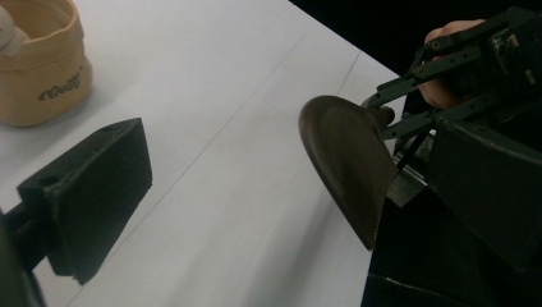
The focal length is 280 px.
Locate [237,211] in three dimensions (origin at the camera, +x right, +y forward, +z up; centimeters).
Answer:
(-3.1, 25.3, -5.3)

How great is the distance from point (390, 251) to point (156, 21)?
38.0cm

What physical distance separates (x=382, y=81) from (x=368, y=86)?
4.2cm

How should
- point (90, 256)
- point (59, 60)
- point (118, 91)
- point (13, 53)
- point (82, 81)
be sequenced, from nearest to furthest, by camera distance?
point (90, 256) < point (13, 53) < point (59, 60) < point (82, 81) < point (118, 91)

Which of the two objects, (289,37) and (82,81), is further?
(289,37)

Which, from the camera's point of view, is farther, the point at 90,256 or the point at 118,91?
the point at 118,91

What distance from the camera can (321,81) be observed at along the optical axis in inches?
15.70

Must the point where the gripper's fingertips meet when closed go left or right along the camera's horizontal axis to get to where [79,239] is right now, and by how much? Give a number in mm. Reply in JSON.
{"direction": "left", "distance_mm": 45}

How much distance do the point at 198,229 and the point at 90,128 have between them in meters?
0.129

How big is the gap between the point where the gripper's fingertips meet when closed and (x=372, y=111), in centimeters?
11.2

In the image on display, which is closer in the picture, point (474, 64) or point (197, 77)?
point (474, 64)

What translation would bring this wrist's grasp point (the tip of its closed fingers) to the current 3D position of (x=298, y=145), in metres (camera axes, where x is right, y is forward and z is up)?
(0.027, 0.214, 0.005)

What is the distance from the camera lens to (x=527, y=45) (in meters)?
0.185

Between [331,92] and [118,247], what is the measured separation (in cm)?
31.7

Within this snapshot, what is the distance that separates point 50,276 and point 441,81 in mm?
323

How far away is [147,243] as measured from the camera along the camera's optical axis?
0.212 metres

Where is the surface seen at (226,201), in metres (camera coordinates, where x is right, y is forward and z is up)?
(-0.040, 0.253, -0.044)

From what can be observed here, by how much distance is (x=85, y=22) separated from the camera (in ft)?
0.961

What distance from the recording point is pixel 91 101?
251mm

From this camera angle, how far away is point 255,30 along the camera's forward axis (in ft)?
1.311

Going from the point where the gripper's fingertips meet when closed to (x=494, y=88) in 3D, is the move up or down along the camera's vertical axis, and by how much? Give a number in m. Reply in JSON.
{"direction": "up", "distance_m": 0.042}

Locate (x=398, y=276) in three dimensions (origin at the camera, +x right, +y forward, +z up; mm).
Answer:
(130, 282, -126)

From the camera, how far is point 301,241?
26.2 centimetres

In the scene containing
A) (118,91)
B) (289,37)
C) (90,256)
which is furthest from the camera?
(289,37)

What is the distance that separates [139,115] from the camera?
0.864 ft

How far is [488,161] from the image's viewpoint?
0.067 metres

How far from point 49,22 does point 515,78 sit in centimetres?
34.8
